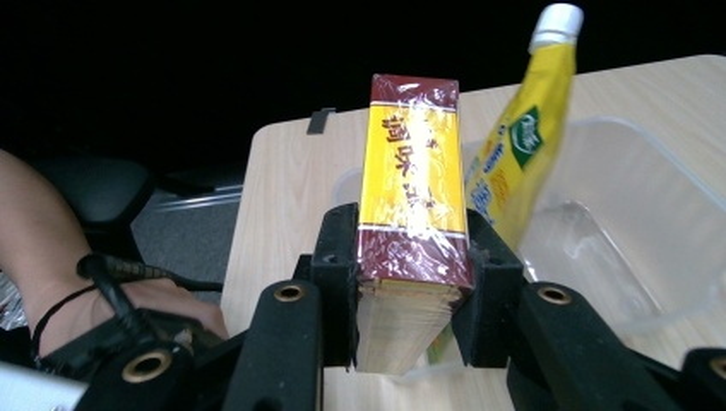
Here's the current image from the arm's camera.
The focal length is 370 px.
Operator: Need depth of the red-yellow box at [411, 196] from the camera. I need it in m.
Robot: I'd estimate 0.086 meters.
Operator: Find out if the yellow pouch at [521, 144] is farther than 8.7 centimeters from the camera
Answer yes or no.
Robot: yes
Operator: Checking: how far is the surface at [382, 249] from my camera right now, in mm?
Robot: Estimated at 79 millimeters.
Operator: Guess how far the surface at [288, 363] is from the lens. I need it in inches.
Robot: I'd estimate 2.1 inches.
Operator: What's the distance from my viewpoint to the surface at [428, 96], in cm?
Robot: The depth is 10.5 centimeters.
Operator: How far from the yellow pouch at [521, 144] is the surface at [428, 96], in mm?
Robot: It's about 99 millimeters.
